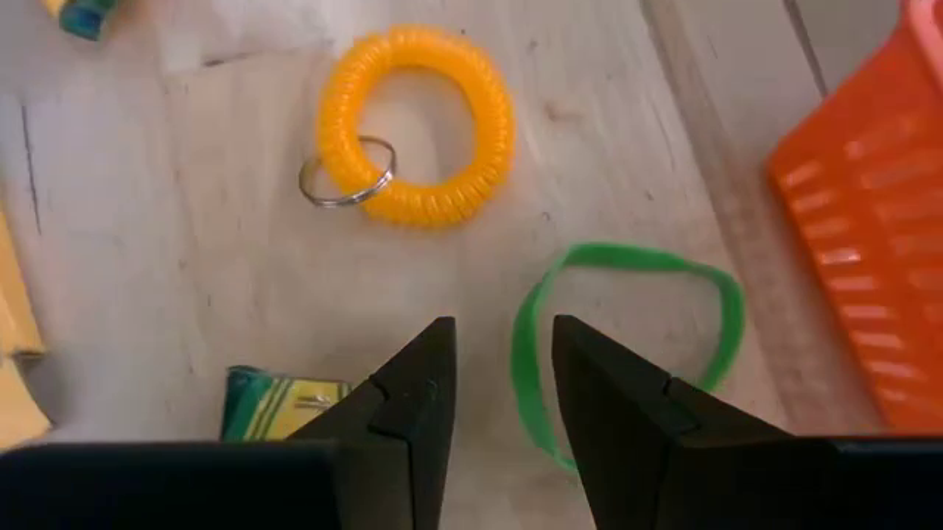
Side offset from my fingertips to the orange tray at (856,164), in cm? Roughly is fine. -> 7 centimeters to the right
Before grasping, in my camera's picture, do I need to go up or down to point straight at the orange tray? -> up
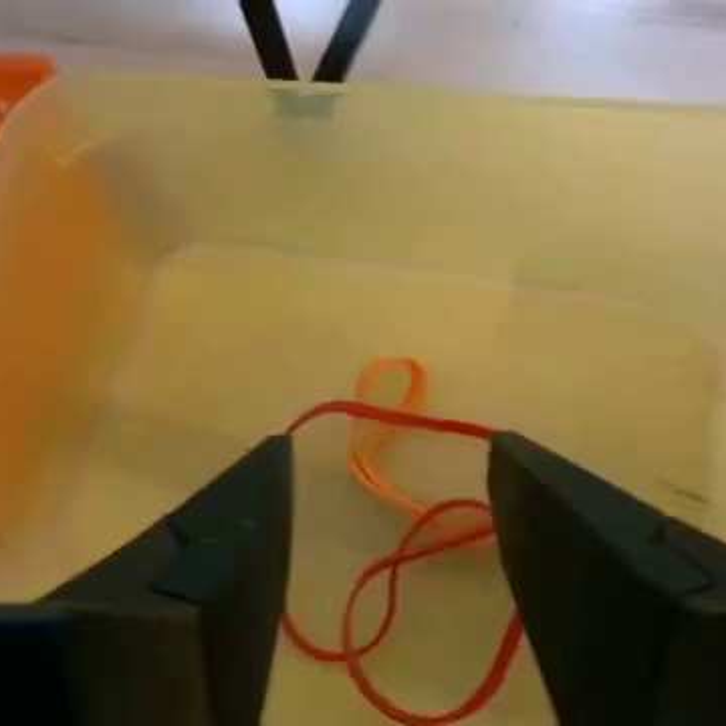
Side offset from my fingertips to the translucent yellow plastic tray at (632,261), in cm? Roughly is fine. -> 6 centimeters to the right
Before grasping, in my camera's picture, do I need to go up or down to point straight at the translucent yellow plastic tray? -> up
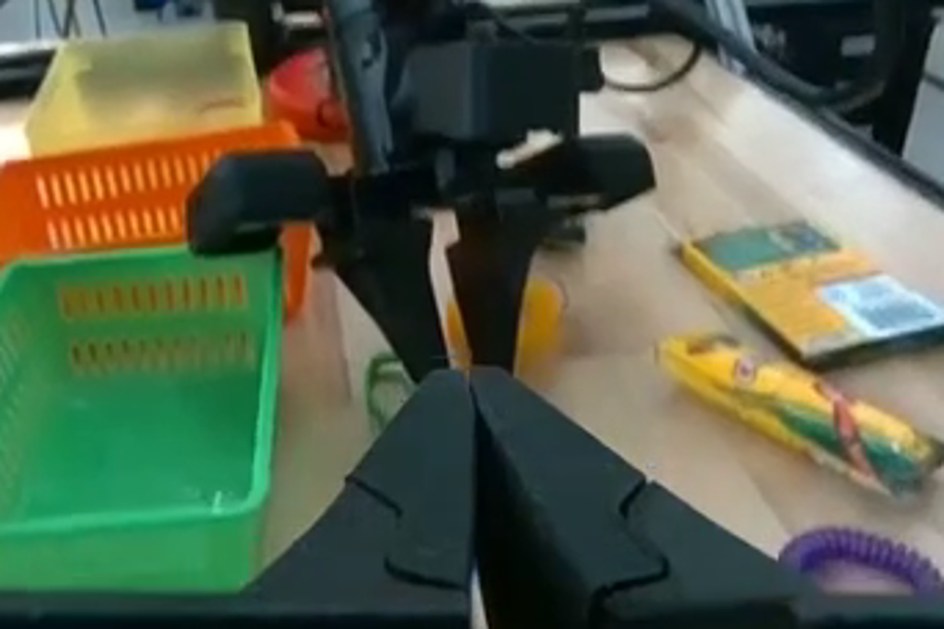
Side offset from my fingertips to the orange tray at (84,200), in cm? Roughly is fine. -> 17 centimeters to the left
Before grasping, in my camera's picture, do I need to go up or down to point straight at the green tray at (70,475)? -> down
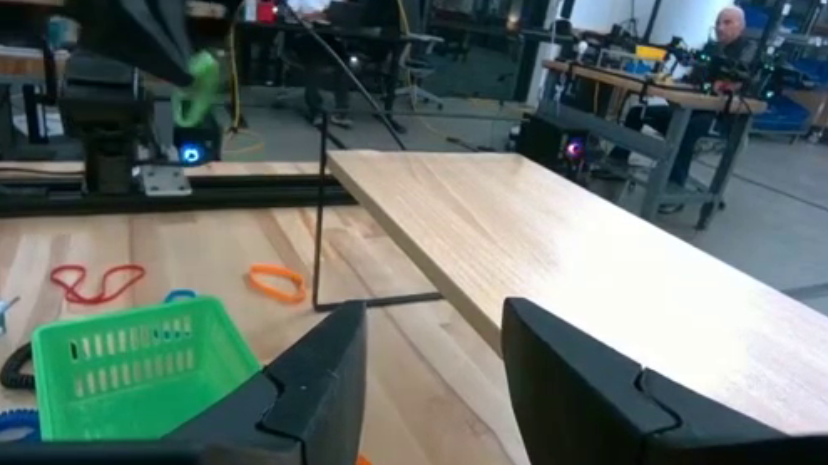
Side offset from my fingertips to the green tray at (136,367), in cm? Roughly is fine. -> 18 centimeters to the left
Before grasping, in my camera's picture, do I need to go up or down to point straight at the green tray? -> down
